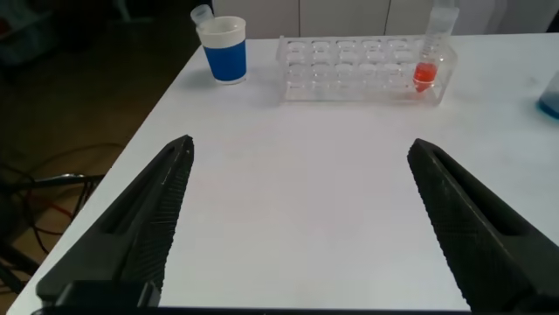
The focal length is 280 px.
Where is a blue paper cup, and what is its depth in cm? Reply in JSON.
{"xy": [225, 52], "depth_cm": 44.3}
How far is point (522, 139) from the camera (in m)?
0.349
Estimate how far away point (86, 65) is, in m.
2.356
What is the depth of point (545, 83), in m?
0.430
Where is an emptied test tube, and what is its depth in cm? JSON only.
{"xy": [443, 17], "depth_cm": 34.0}
